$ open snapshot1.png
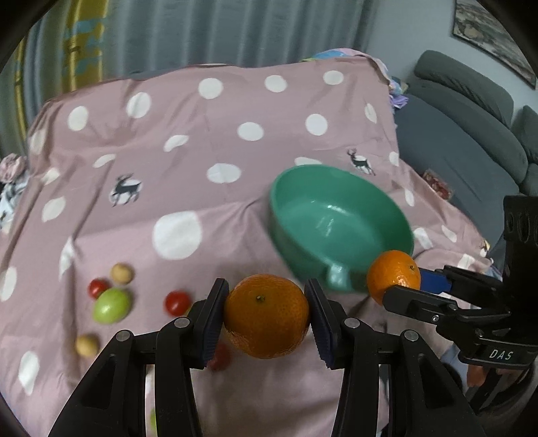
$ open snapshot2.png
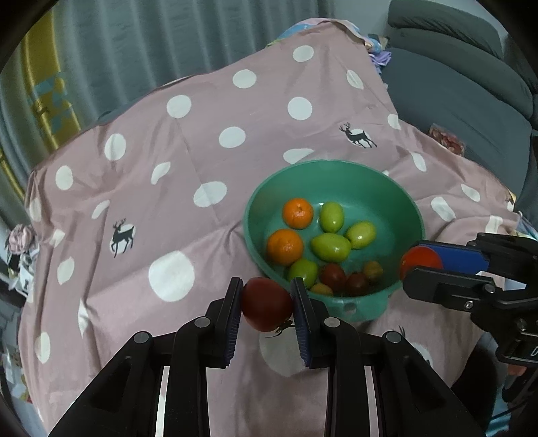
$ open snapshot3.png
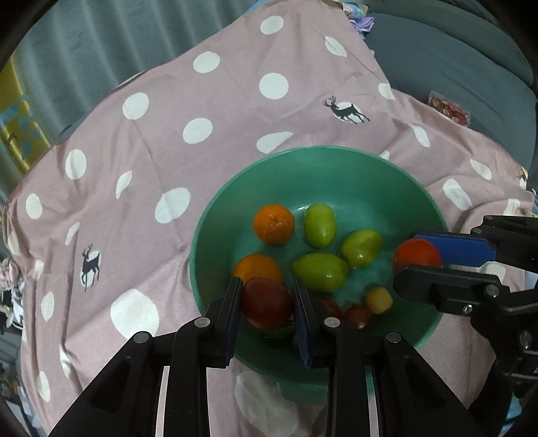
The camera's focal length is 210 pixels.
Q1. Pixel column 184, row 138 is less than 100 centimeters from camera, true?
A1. Yes.

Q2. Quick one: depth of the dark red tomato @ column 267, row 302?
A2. Approximately 10 centimeters.

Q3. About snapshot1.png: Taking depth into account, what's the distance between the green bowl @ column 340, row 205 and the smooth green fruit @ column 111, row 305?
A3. It's about 37 centimeters.

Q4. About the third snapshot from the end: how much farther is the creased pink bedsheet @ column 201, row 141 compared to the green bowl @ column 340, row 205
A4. 10 centimeters farther.

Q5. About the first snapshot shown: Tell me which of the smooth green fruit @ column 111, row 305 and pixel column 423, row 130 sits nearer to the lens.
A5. Should be the smooth green fruit @ column 111, row 305.

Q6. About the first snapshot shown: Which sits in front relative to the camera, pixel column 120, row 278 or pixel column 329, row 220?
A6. Pixel column 120, row 278, it seems.

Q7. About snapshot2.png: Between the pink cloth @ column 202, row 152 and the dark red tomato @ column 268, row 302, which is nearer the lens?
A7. The closer one is the dark red tomato.

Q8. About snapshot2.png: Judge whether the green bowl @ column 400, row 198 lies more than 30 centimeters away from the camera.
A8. No.

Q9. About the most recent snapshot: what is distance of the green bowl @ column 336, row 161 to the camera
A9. Close to 20 centimeters.

